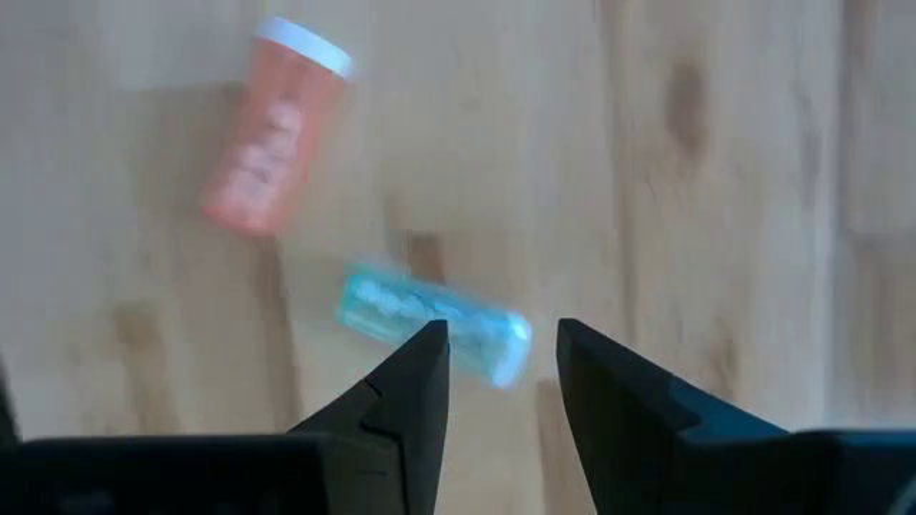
* **the orange bottle measured length:** 7 cm
* **depth to the white cap @ <281, 30>:** 15 cm
